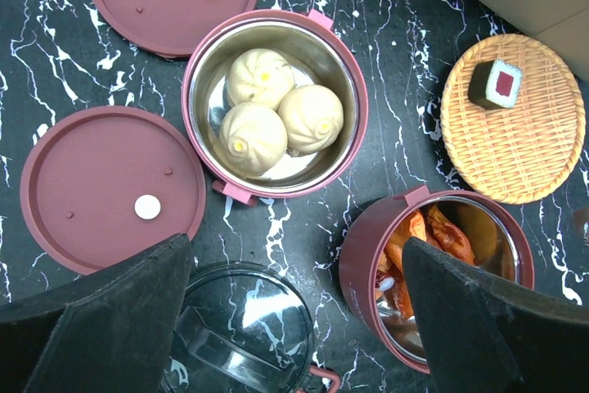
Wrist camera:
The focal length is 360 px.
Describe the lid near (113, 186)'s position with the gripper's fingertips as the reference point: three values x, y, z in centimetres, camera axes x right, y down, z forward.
-15.9, -2.9, 15.3
